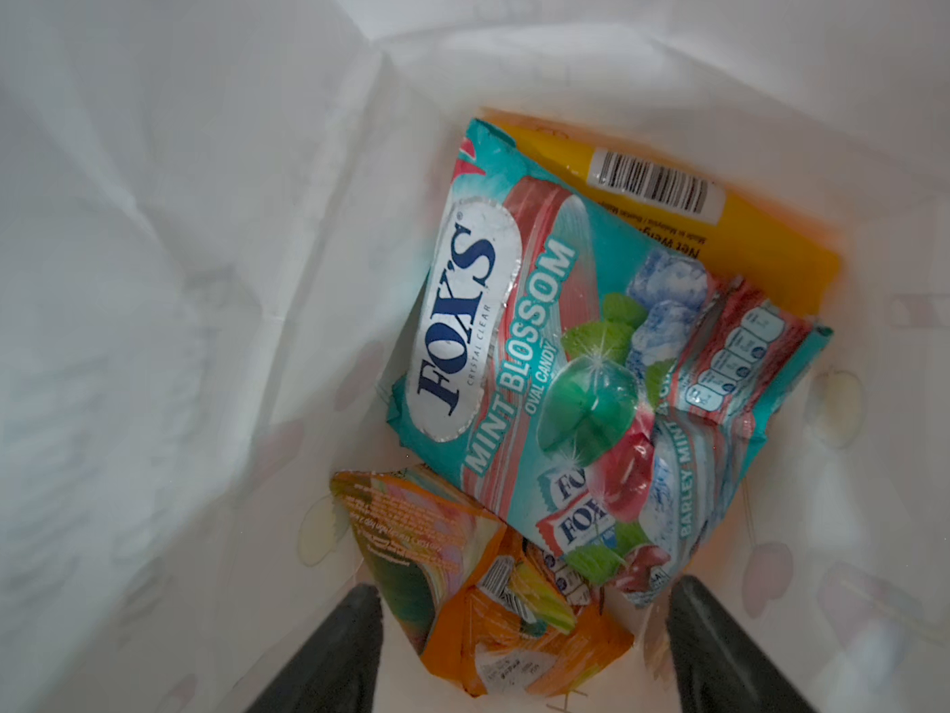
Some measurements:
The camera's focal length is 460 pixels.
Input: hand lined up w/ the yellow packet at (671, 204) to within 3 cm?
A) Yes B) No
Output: B
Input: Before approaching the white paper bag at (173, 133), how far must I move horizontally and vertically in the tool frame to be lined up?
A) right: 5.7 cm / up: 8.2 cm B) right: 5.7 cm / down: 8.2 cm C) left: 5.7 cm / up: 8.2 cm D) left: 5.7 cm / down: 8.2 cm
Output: C
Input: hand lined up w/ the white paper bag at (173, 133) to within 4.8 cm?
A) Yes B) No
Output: B
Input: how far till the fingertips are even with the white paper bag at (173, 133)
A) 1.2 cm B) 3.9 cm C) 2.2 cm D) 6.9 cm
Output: C
